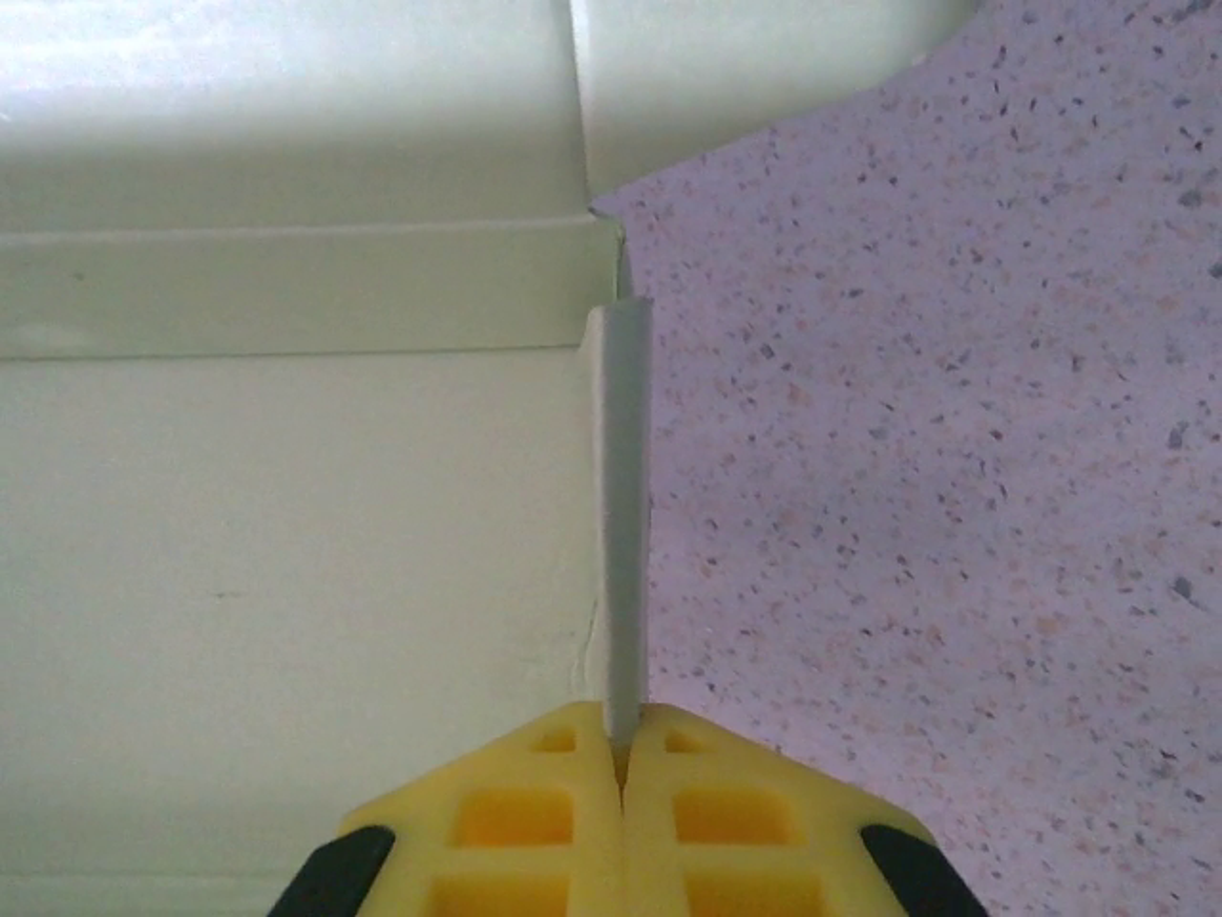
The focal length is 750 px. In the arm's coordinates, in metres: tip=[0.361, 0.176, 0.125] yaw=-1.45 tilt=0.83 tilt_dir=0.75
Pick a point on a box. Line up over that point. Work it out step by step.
Box: at (325, 325)
Spot straight below the gripper: (873, 672)
Error right in the picture ≈ -0.053 m
Error up in the picture ≈ 0.064 m
Picture right, in the arm's axes = (cos(yaw), sin(yaw)) = (cos(-1.45), sin(-1.45)) = (0.121, -0.993)
Picture up, in the arm's axes = (-sin(yaw), cos(yaw)) = (0.993, 0.121)
Move = error right * picture right + error up * picture up = -0.053 * (0.121, -0.993) + 0.064 * (0.993, 0.121) = (0.057, 0.060) m
New position = tip + move = (0.361, 0.176) + (0.057, 0.060) = (0.418, 0.236) m
Length of the move = sqrt(0.057^2 + 0.060^2) = 0.083 m
Already lined up (within 0.02 m)? 0.083 >= 0.02, so no
